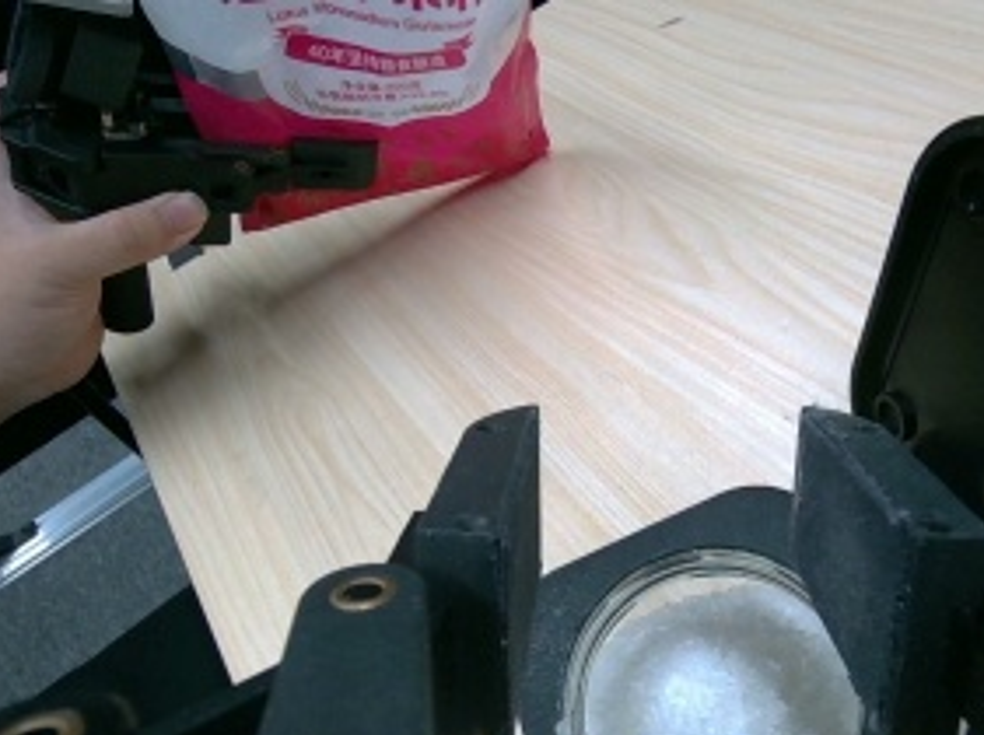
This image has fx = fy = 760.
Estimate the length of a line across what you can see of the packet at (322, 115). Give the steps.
Actual size: about 16.0 cm
Endpoints: (190, 115), (541, 115)
Size in the image = 541 - 190 = 351 px
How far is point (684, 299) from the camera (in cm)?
32.2
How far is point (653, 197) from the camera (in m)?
0.367
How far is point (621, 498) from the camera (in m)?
0.272
